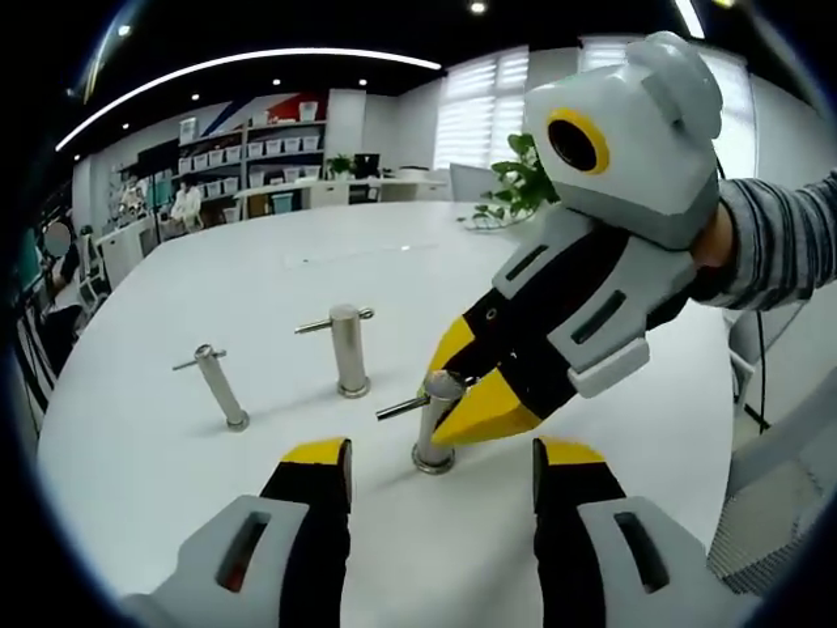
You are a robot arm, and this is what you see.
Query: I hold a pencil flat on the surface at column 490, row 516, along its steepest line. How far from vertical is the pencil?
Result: 90 deg
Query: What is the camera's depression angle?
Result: 30 deg
